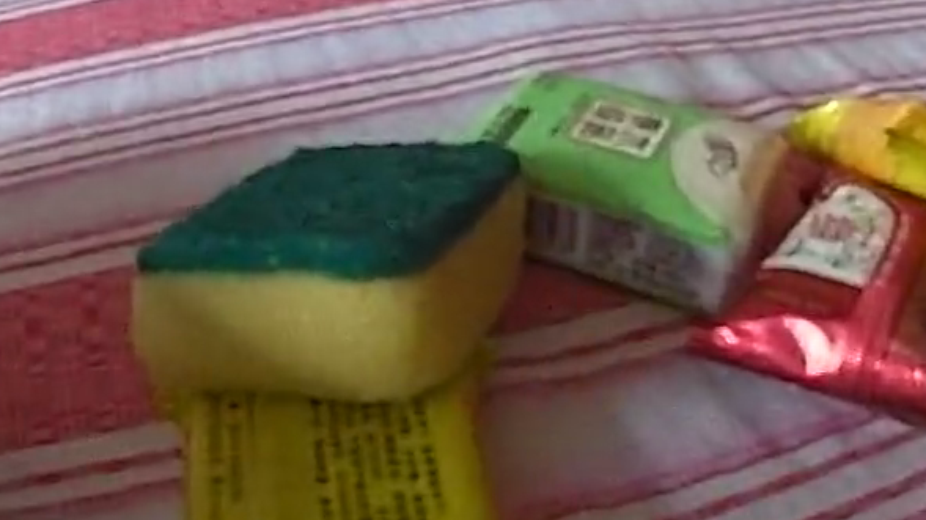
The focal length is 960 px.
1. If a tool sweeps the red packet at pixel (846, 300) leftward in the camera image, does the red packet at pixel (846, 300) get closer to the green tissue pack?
Yes
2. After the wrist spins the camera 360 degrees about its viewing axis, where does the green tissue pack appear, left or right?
Right
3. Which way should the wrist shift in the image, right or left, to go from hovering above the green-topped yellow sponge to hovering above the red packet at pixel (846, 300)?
Right
